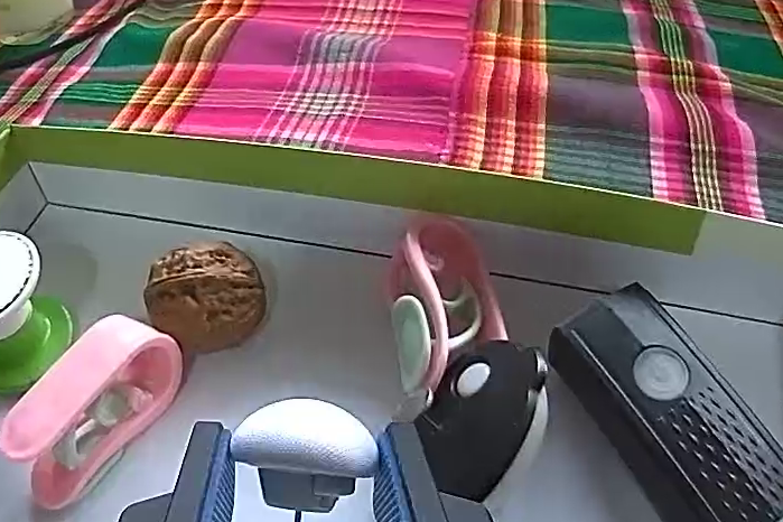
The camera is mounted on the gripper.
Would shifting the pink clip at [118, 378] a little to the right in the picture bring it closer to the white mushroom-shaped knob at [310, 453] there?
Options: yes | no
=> yes
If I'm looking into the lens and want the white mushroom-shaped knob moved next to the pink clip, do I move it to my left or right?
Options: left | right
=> right
